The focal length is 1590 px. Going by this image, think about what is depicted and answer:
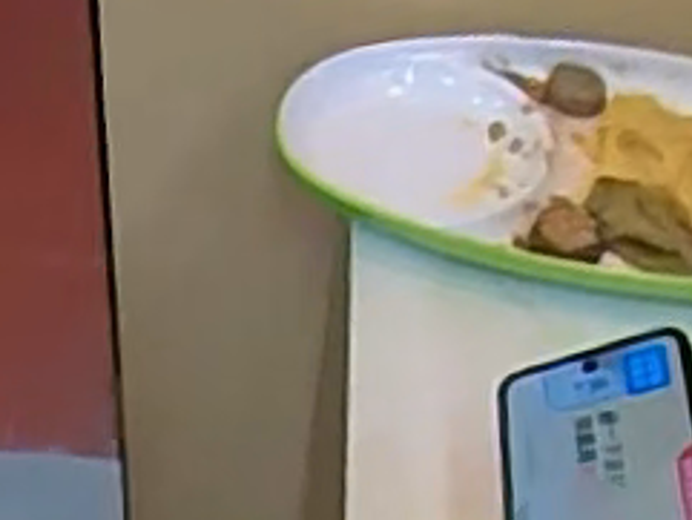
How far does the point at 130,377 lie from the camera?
124.4 cm

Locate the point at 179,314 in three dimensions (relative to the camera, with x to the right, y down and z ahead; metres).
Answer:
(-0.126, 0.041, 1.203)

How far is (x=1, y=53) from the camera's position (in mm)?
1780

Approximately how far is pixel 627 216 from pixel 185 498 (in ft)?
1.898

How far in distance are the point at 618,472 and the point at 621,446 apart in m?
0.011

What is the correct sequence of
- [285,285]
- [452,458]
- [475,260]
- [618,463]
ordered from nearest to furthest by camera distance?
1. [618,463]
2. [452,458]
3. [475,260]
4. [285,285]

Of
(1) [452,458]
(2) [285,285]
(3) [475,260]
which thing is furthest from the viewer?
(2) [285,285]

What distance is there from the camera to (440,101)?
2.993ft

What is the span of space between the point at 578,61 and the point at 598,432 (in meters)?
0.375

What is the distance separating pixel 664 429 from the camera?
1.882 ft

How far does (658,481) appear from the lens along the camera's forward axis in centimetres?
56.2

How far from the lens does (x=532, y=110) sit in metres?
0.911

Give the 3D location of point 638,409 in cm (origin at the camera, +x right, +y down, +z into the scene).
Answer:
(10.5, 5.4, 58.6)

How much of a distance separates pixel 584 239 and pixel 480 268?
57 millimetres

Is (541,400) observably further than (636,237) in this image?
No

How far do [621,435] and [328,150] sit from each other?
0.340 m

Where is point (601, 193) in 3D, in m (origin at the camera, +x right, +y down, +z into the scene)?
(0.134, -0.035, 0.856)

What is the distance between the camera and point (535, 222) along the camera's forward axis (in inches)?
33.48

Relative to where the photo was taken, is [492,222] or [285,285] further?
[285,285]

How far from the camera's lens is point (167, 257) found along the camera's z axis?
1.165m

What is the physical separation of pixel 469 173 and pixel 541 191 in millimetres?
43

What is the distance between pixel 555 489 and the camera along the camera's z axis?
584mm
